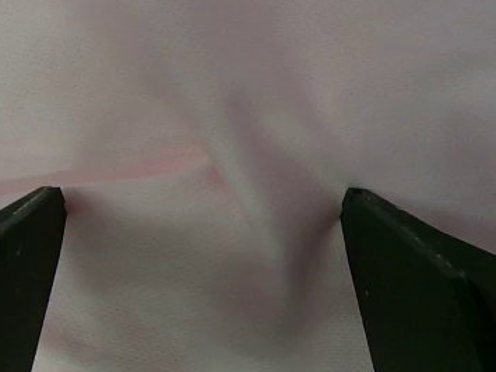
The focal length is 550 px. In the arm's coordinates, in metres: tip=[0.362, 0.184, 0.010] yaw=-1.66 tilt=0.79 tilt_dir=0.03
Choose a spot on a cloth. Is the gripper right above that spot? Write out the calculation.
Cloth: at (207, 13)
Where the gripper would land: (200, 200)
Error right in the picture: about 0.003 m
Error up in the picture: about 0.049 m
Picture right, in the arm's axes = (cos(yaw), sin(yaw)) = (cos(-1.66), sin(-1.66)) = (-0.089, -0.996)
Picture up, in the arm's axes = (-sin(yaw), cos(yaw)) = (0.996, -0.089)
Move = error right * picture right + error up * picture up = 0.003 * (-0.089, -0.996) + 0.049 * (0.996, -0.089) = (0.049, -0.007) m
New position = tip + move = (0.362, 0.184) + (0.049, -0.007) = (0.411, 0.177) m
Length of the move = sqrt(0.049^2 + (-0.007)^2) = 0.049 m
Lined up (within 0.02 m)? 0.049 >= 0.02, so no
